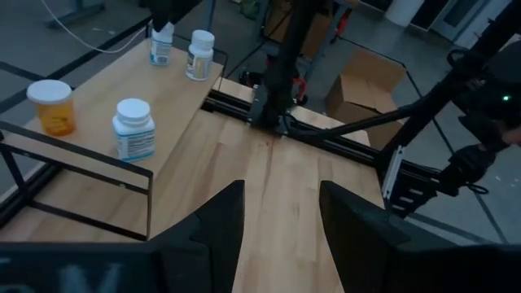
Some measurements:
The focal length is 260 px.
Suppose the image is rotated so its right edge becomes the top edge. Would the printed label at 136,143 be below or above the orange medicine bottle at 50,92?
(a) above (b) below
=> (a) above
Reading across the image the way English is read, which one comes earlier, the printed label at 136,143 or the orange medicine bottle at 50,92?
(a) the orange medicine bottle (b) the printed label
=> (a) the orange medicine bottle
With y growing downward, would a filter keeping objects whose y is smaller than the y of the orange medicine bottle at 50,92 keep the printed label at 136,143?
(a) yes (b) no
=> (b) no
Would pushing the white bottle at 133,122 toward the gripper mean moving it rightward in the camera's view?
(a) no (b) yes
=> (b) yes
